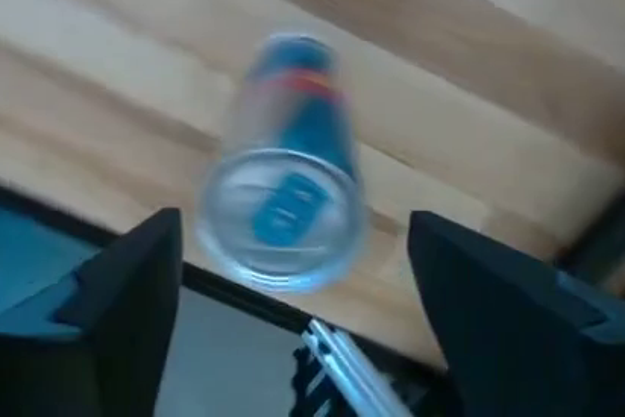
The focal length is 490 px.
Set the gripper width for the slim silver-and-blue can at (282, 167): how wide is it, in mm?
42 millimetres
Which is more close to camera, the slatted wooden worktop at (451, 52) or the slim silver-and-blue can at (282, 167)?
the slim silver-and-blue can
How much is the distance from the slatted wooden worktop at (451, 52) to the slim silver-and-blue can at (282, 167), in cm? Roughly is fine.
15 centimetres
